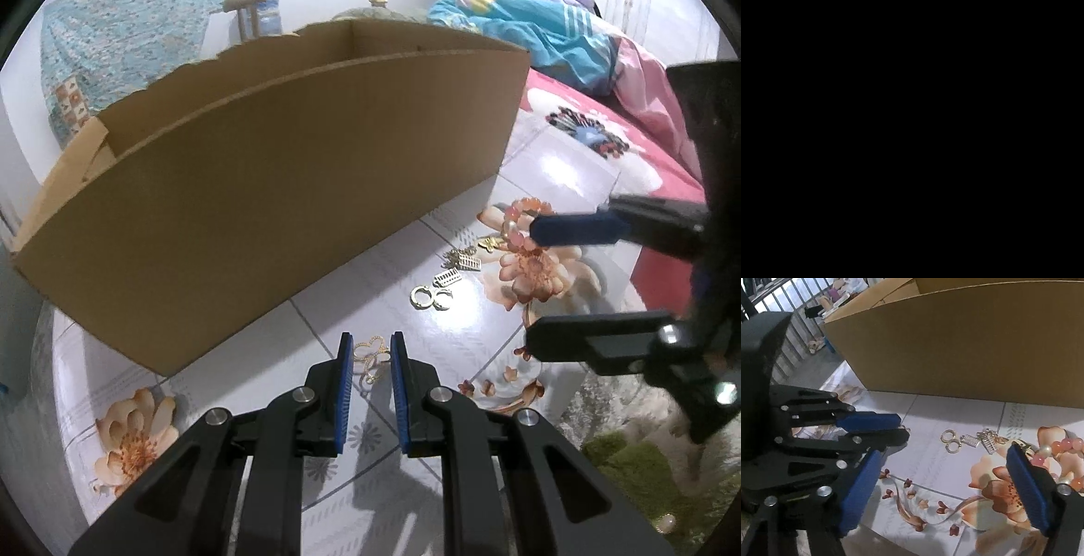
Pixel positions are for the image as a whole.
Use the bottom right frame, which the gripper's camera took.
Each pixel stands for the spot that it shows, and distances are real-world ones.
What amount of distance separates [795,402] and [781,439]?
5.5 centimetres

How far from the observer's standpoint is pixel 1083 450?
0.110 meters

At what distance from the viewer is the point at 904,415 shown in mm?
223

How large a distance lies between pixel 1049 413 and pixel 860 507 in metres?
0.160

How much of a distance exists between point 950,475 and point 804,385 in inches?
75.18

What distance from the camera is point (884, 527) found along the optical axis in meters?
0.151

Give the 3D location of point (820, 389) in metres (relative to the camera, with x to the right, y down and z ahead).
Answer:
(-0.172, -0.048, 0.354)

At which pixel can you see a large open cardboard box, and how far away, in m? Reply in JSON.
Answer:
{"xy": [995, 337], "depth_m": 0.124}

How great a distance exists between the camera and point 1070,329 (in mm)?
88

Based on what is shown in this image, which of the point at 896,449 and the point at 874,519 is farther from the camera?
the point at 896,449

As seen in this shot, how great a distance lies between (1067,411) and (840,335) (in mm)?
244

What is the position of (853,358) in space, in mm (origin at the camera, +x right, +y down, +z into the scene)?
(-74, -69, 238)

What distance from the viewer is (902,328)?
0.516 feet

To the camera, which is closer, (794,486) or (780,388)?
(794,486)

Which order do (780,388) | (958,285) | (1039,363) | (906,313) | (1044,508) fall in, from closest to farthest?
(1044,508), (1039,363), (906,313), (780,388), (958,285)

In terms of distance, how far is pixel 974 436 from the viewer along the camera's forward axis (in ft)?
0.557

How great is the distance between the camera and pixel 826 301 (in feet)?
4.704

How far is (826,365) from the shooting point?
1.741 meters
